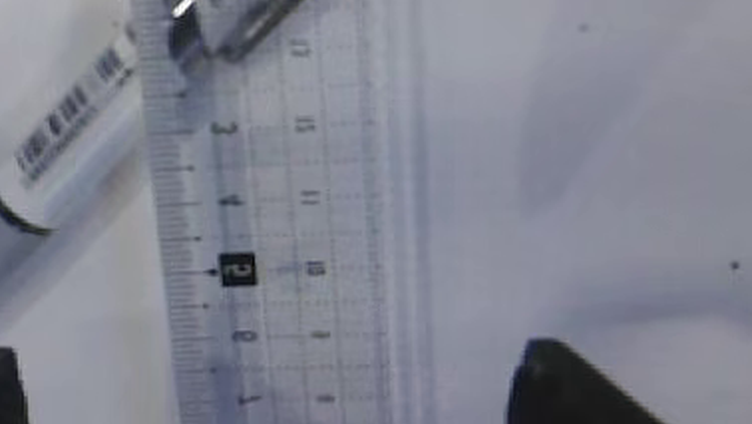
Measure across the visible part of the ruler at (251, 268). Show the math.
True size ≈ 3.3 cm
Edges: (166, 278), (391, 252)
Size in pixels = sqrt((391 - 166)^2 + (278 - 252)^2) = 226 px
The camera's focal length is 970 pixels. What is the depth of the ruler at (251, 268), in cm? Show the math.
Depth = focal length * true size / size in pixels = 970 * 3.3 / 226 = 14.2 cm
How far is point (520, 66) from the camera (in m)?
0.134
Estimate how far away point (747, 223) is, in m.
0.139
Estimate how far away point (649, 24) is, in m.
0.131
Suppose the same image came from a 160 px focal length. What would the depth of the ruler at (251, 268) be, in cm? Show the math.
Depth = focal length * true size / size in pixels = 160 * 3.3 / 226 = 2.3 cm
